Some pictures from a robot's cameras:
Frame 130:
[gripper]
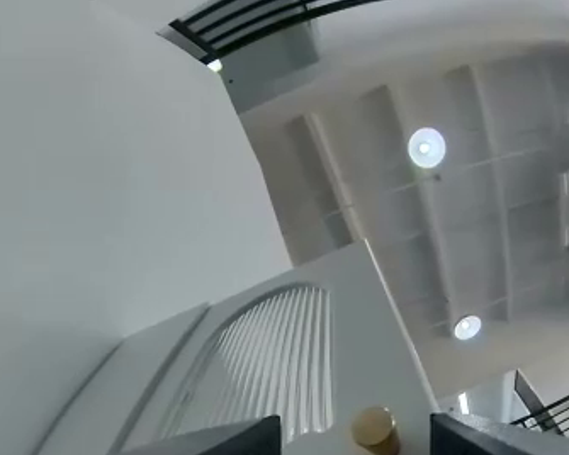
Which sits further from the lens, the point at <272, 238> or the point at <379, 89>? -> The point at <379, 89>
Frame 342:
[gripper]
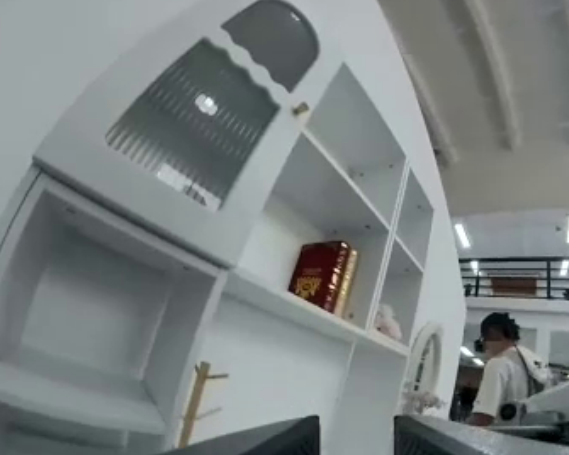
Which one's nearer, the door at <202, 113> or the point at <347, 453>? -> The door at <202, 113>
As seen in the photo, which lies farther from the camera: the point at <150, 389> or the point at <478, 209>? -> The point at <478, 209>
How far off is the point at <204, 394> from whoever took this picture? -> 0.54 meters
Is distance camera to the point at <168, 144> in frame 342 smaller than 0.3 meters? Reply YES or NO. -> NO
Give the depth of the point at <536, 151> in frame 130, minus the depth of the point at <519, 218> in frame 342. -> -0.84 meters
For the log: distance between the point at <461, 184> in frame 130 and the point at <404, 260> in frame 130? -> 1.69 meters
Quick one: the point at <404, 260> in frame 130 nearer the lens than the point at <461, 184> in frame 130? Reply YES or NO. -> NO
